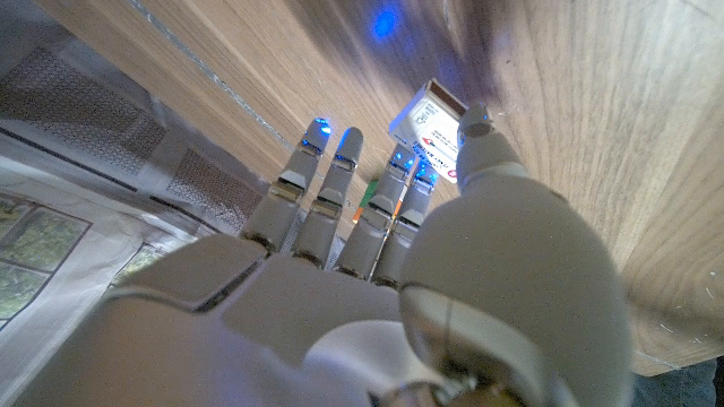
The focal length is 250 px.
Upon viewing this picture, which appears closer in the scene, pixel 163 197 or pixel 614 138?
pixel 614 138

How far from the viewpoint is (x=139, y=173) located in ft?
1.349

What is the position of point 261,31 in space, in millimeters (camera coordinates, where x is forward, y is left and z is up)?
(189, 79, 127)

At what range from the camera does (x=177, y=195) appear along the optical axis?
44.8 cm

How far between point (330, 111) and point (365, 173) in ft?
0.319

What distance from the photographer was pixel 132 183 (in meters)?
0.409

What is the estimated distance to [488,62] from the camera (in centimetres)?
13.3

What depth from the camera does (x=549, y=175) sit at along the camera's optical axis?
0.181 meters

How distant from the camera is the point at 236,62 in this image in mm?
239

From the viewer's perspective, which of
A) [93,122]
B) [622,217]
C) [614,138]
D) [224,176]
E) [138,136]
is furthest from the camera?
[224,176]

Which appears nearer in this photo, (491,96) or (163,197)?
(491,96)

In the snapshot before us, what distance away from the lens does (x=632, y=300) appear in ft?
0.924

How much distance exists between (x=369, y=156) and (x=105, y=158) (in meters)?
0.416

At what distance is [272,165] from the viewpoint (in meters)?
0.478

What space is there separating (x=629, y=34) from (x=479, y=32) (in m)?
0.056

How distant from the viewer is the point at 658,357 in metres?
0.409

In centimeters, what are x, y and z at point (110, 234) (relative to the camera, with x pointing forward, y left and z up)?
(37.9, 38.7, -3.1)

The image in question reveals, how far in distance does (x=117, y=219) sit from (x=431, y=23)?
0.502 m

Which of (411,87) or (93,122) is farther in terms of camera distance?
(93,122)

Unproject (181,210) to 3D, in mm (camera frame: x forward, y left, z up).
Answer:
(452, 332, 3)

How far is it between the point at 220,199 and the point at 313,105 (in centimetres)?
36.4

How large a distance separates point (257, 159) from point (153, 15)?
26.2cm

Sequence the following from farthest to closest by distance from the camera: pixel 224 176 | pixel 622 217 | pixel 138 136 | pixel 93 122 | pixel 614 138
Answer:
pixel 224 176
pixel 138 136
pixel 93 122
pixel 622 217
pixel 614 138
